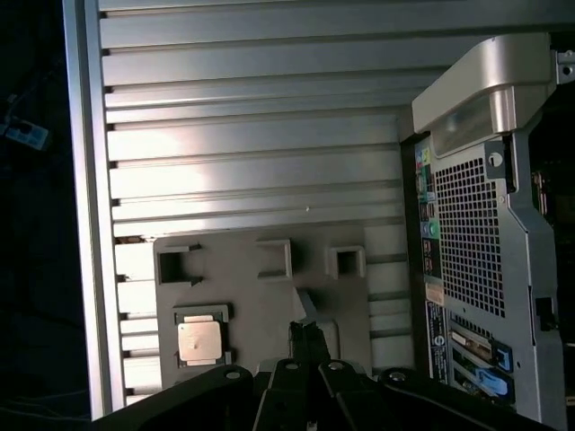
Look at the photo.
[INFO] point <227, 146> → point <354, 263> length (meters): 0.18
[INFO] point <444, 275> → point <45, 243> length (meters): 1.28
[INFO] point <51, 301> → point <521, 395> length (meters): 1.35
[INFO] point <444, 275> z-depth (meters): 0.32
[INFO] point <521, 395>/point <45, 243> farther from lens: point <45, 243>
